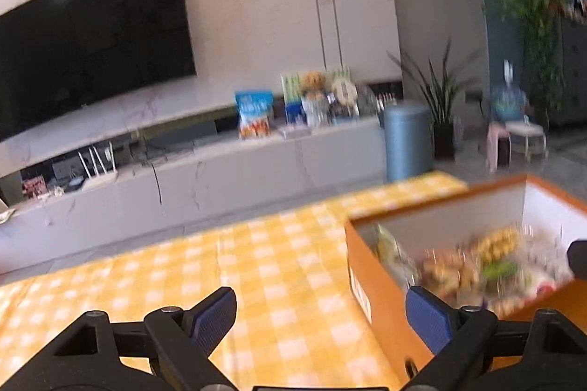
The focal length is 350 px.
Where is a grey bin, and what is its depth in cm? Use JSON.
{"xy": [405, 122], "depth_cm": 156.6}
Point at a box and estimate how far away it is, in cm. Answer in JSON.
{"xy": [524, 200], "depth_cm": 44.6}
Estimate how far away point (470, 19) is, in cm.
191.2
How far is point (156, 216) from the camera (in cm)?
156.6
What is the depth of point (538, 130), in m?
1.776
